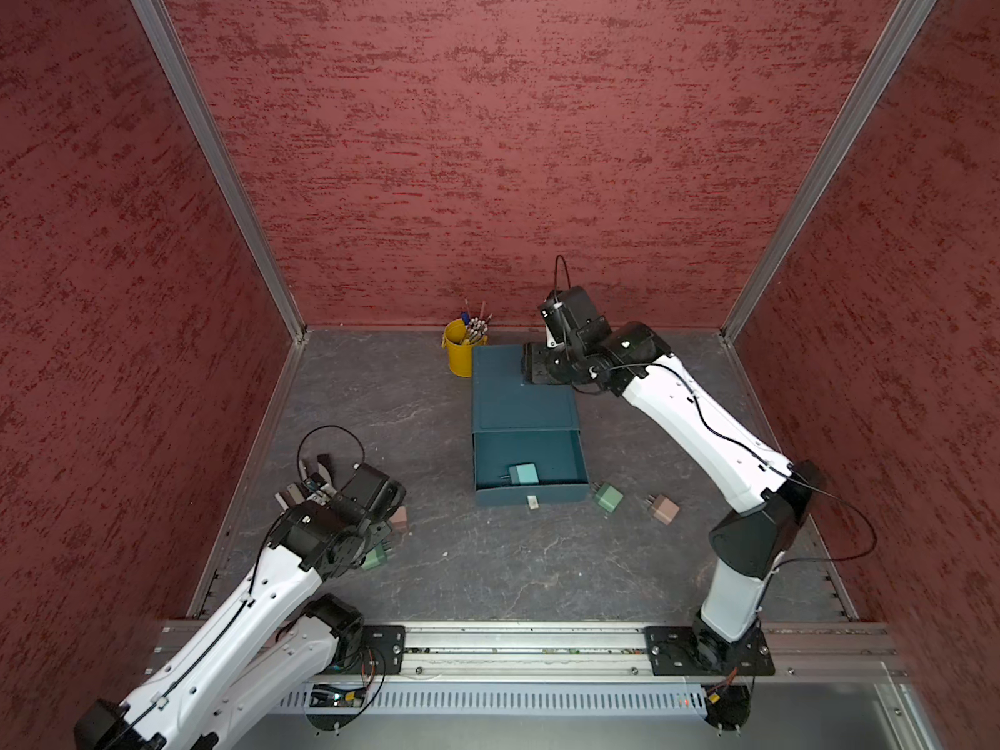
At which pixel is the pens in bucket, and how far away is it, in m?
(478, 327), 1.004 m
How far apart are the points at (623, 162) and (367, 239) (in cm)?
58.4
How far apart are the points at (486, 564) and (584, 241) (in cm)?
73.0
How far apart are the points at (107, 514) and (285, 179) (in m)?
0.683
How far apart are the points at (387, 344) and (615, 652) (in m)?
0.854
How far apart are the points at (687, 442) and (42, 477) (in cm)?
78.1
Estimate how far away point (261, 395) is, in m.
1.097
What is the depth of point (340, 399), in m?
1.092
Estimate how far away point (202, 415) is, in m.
0.865
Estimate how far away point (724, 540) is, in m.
0.505
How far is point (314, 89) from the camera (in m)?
0.809
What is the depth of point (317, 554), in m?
0.499
